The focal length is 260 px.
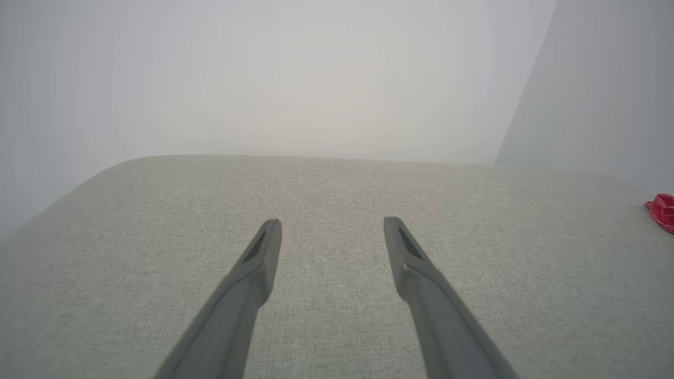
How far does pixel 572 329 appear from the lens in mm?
215

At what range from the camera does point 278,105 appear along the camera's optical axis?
63.5 centimetres

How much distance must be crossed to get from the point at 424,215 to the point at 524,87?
22.86 inches

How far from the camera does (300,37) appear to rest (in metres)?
0.564

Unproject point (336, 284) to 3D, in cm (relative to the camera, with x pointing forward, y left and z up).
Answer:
(23.8, 0.1, -9.7)

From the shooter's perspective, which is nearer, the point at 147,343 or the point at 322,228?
the point at 147,343

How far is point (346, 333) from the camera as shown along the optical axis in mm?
204

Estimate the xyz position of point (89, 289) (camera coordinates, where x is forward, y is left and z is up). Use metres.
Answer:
(0.223, 0.225, -0.101)

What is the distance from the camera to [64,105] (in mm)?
580

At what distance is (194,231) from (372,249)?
0.201 metres

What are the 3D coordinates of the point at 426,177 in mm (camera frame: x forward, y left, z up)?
(431, -150, 4)

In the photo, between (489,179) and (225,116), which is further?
(225,116)

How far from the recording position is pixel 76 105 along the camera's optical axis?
58.4 cm

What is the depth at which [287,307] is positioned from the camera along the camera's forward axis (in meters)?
0.219

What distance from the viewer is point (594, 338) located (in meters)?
0.210

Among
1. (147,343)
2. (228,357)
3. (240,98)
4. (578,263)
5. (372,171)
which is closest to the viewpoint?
(228,357)

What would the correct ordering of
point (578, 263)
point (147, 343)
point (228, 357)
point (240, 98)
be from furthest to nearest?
point (240, 98)
point (578, 263)
point (147, 343)
point (228, 357)

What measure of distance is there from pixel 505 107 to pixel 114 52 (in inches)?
37.43

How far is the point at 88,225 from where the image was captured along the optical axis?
0.301 metres

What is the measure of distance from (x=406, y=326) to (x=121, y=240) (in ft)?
1.008

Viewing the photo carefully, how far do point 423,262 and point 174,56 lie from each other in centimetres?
68.3

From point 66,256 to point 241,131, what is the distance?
0.454m

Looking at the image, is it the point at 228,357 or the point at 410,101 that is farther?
the point at 410,101
